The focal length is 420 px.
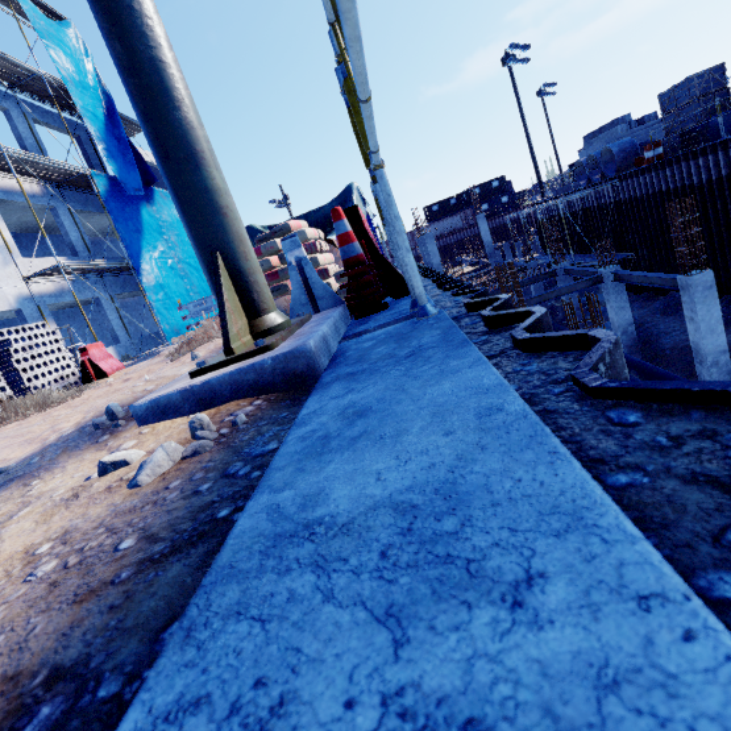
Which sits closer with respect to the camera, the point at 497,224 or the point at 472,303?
the point at 472,303

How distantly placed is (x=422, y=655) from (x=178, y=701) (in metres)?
0.28

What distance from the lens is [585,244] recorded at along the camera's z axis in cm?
2820

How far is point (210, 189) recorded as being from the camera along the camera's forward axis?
92.6 inches

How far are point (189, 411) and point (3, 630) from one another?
1302 millimetres

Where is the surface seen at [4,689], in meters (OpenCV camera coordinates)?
(-0.54, 0.48, 0.62)

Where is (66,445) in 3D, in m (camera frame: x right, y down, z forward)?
(-1.55, 0.41, 2.13)

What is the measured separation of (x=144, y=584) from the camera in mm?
760

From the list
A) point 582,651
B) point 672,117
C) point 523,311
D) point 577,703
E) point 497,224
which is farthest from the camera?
point 497,224

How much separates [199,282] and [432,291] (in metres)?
22.7

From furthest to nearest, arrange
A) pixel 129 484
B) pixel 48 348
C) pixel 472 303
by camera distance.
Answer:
pixel 48 348 → pixel 472 303 → pixel 129 484

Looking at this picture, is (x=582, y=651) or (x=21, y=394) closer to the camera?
(x=582, y=651)

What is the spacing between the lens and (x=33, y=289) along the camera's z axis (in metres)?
14.7

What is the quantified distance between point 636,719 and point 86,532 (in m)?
1.22

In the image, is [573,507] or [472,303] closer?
[573,507]

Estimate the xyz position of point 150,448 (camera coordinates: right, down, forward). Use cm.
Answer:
(-87, 33, 169)

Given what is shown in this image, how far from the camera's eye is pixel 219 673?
0.49 m

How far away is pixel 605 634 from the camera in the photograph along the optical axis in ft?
1.28

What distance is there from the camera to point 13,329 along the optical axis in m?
9.20

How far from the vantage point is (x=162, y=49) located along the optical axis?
2210mm

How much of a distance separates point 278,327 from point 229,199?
31.9 inches

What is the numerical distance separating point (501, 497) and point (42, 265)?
19801mm

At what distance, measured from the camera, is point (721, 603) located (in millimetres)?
432
